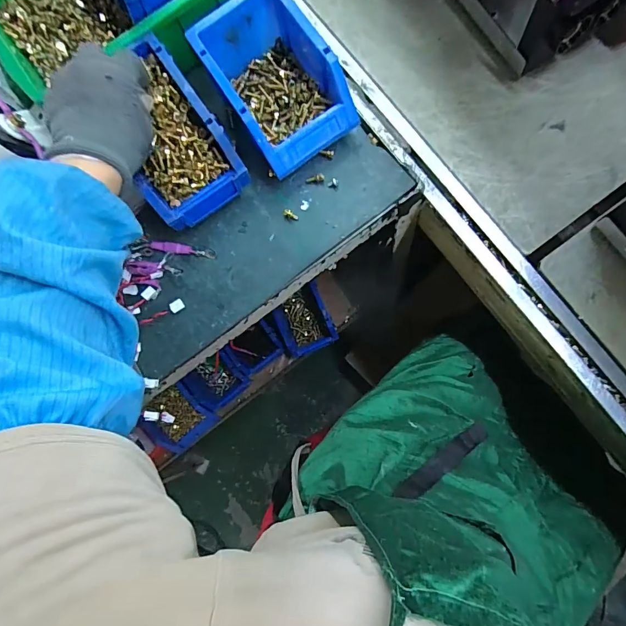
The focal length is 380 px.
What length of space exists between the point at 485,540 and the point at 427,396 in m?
0.171

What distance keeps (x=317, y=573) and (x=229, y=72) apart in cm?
49.3

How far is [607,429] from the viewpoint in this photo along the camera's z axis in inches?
15.29

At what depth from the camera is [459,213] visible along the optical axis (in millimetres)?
439

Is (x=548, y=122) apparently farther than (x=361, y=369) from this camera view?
No

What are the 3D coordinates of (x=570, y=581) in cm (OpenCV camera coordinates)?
(30.3, 31.6, 40.8)

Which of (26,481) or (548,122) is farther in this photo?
(548,122)

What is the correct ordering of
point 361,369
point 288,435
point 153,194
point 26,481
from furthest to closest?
point 288,435 → point 361,369 → point 153,194 → point 26,481

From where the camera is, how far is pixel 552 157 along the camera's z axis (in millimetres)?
426

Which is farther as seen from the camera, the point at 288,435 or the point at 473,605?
the point at 288,435

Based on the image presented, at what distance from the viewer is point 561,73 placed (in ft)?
1.424

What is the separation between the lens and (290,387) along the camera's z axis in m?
1.128

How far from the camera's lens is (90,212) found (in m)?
0.311

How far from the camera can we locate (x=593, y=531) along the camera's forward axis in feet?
1.512

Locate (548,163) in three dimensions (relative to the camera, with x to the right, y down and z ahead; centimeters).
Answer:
(26.2, -16.4, 42.4)

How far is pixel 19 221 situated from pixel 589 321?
0.503m

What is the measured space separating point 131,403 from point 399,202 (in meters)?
0.323

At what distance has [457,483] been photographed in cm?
42.4

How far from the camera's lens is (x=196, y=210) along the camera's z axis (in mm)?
429

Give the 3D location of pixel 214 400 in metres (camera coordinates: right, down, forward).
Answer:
(-0.200, 0.183, 0.793)

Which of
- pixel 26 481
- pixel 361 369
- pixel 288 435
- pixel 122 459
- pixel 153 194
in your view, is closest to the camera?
pixel 26 481

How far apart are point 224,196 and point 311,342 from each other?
42.4 centimetres

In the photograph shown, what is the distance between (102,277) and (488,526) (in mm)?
424
